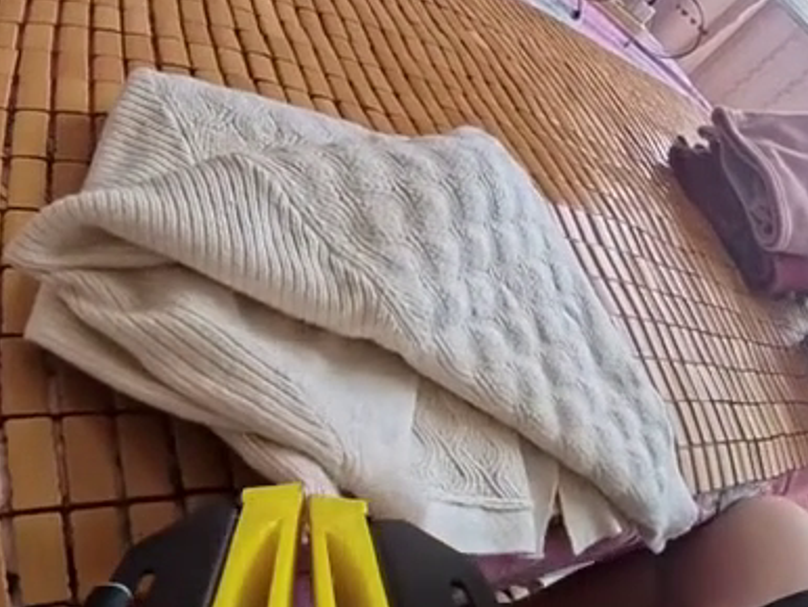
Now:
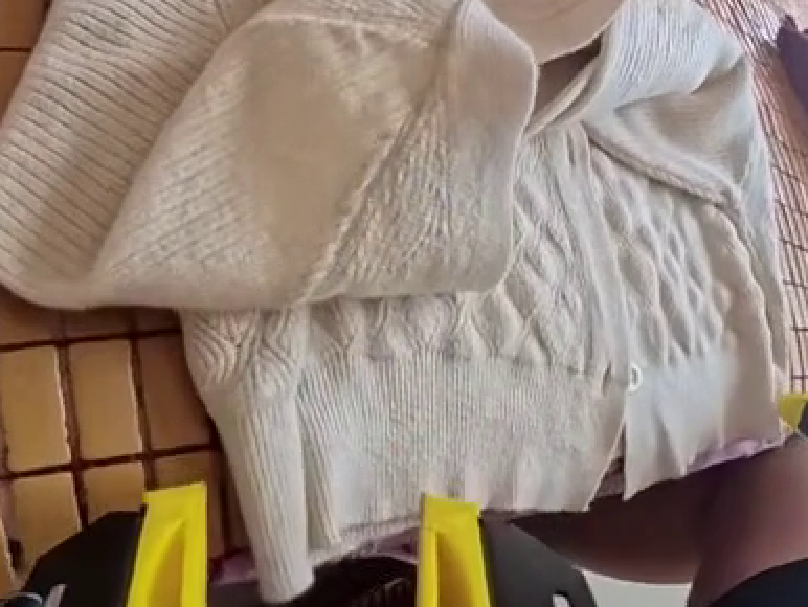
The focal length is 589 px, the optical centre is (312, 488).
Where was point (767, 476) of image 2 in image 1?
[713, 541]
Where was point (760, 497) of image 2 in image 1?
[712, 561]
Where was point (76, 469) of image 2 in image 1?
[64, 511]
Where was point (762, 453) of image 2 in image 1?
[710, 524]
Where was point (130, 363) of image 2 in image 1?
[111, 434]
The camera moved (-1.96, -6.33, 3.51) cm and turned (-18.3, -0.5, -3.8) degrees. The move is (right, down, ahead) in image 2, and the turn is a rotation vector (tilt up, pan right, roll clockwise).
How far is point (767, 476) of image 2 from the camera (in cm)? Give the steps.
Match in image 1: (713, 541)
Lens distortion: too large to triangulate
Depth by eye ≈ 42.4 cm
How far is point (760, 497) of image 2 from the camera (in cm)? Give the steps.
Match in image 1: (712, 561)
Lens distortion: too large to triangulate
Depth by eye ≈ 41.9 cm
